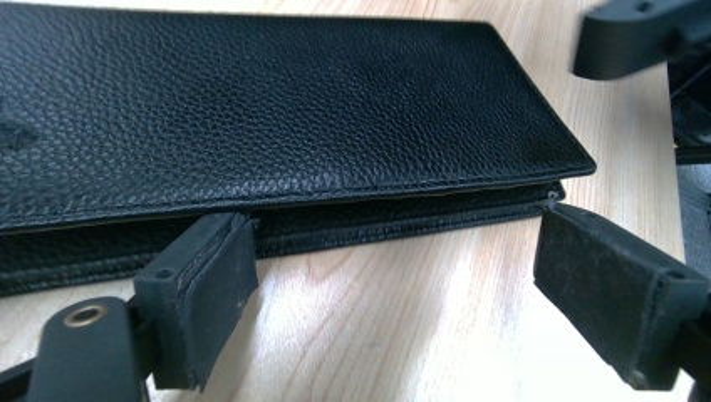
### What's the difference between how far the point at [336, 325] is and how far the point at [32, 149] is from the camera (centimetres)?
2.6

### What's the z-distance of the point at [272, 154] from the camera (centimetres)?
10.6

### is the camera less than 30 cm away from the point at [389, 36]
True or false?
True

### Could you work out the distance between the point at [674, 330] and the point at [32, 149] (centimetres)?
13.4

